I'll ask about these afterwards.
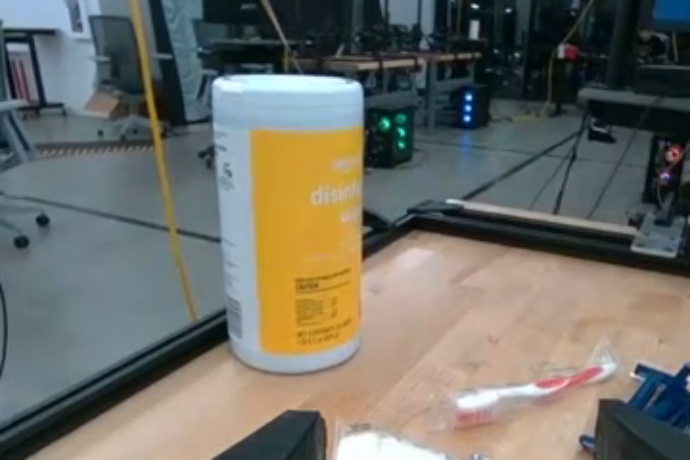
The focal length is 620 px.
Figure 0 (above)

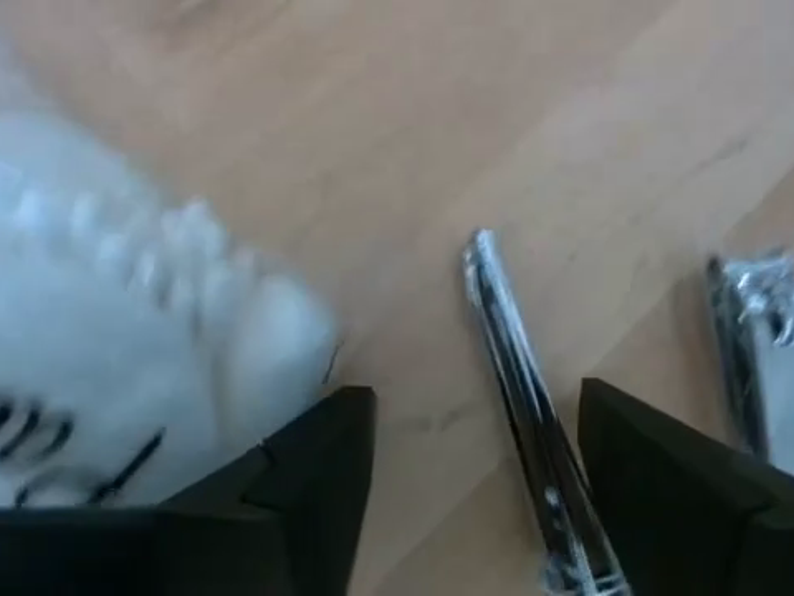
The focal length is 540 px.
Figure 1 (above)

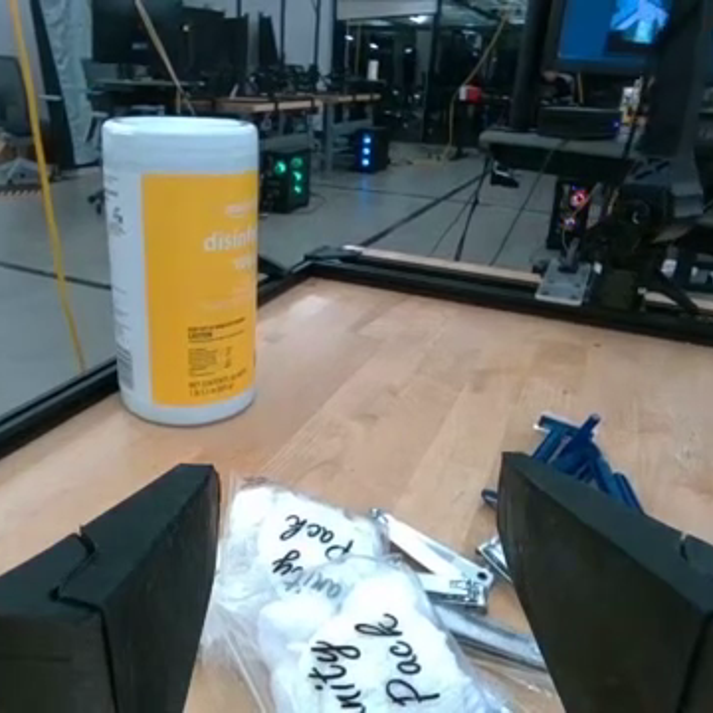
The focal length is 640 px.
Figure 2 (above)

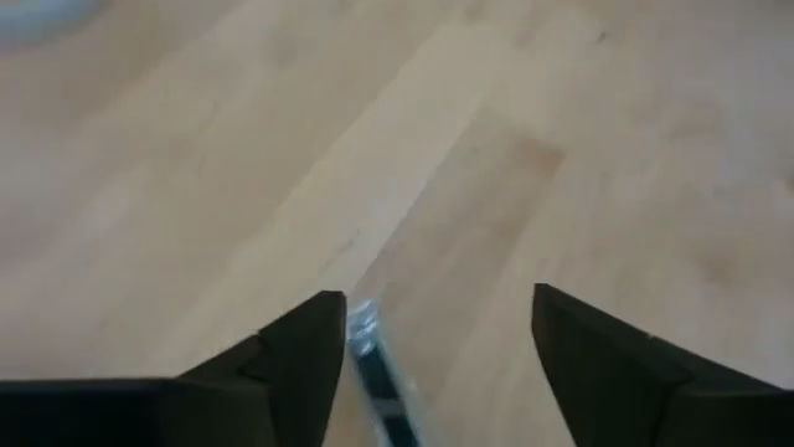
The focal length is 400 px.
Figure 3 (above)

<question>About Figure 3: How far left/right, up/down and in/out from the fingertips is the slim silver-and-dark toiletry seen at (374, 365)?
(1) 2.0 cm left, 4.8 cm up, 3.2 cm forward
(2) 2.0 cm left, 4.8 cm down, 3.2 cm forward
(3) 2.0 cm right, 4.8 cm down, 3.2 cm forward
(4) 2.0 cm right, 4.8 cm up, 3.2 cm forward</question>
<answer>(2)</answer>
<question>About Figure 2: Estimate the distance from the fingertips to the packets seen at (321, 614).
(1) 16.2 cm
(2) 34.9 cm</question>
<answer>(1)</answer>
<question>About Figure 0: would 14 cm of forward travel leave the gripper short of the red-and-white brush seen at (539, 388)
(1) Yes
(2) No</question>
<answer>(1)</answer>
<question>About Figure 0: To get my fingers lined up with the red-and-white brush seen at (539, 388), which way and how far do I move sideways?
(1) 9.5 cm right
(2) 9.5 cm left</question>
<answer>(1)</answer>
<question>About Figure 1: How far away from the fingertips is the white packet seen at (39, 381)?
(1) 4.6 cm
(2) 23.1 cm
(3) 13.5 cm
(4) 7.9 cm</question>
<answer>(4)</answer>
